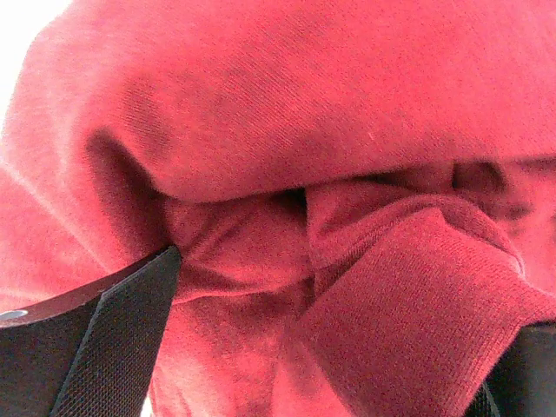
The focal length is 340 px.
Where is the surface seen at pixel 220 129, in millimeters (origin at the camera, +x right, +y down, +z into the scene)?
(-19, -26, 106)

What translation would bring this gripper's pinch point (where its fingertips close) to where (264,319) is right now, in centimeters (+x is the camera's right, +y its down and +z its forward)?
(-0.7, 3.1, 0.2)

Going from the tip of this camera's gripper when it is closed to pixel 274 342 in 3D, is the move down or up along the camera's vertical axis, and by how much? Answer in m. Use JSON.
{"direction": "down", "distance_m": 0.042}

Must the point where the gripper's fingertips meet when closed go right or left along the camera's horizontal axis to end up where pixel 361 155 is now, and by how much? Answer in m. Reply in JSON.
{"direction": "right", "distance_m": 0.027}

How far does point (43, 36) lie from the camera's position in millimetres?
116

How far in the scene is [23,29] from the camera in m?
0.150

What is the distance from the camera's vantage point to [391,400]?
8.0 cm

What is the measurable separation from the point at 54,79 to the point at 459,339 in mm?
144

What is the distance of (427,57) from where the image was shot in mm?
102

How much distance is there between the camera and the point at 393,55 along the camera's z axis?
0.102 meters

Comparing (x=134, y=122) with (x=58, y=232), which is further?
(x=58, y=232)

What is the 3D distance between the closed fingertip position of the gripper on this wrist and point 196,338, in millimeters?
54

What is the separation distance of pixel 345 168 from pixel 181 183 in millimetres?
56

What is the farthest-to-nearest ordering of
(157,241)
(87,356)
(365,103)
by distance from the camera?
1. (157,241)
2. (365,103)
3. (87,356)

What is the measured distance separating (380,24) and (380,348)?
0.092 m

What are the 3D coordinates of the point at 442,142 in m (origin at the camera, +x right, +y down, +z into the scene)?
(0.051, -0.022, 0.107)

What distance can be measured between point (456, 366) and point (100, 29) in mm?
140

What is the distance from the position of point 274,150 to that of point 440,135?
53 millimetres

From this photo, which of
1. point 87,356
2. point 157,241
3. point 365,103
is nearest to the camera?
point 87,356

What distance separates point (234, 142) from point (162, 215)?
0.151 ft

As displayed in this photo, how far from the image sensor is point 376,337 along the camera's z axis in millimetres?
88

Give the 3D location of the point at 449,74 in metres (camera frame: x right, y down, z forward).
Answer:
(0.051, -0.042, 0.103)

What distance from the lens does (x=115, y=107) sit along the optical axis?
104 millimetres

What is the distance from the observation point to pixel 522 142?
110mm

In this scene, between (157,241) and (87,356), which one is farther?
(157,241)

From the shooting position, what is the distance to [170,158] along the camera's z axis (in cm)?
11.2

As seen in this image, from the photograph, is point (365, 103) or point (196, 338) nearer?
point (365, 103)
